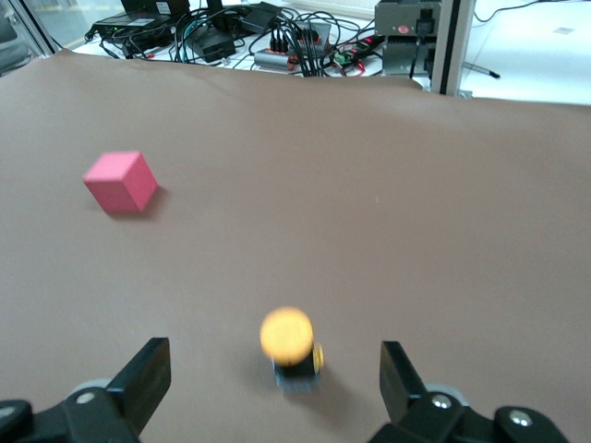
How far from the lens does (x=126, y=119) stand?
2.299 ft

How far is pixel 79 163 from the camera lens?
607 millimetres

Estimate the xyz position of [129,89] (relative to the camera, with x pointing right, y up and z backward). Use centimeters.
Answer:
(-38.2, 30.7, -80.5)

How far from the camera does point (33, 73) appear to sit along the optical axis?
0.982 metres

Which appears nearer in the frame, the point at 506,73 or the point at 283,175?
the point at 283,175

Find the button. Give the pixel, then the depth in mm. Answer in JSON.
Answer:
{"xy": [287, 336], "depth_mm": 249}

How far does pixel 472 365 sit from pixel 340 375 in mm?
109

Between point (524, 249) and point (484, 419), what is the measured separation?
31.7 cm

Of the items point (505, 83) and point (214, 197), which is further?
point (505, 83)

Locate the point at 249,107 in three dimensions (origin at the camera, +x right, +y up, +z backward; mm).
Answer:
(-90, 218, -661)

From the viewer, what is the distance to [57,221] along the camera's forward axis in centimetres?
50.5

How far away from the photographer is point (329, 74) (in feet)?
2.391

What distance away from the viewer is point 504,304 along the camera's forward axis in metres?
0.327

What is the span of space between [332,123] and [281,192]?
177 millimetres

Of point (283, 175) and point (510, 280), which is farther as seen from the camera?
point (283, 175)

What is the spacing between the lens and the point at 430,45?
628mm

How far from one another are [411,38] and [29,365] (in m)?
0.733

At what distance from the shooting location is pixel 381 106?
593 millimetres
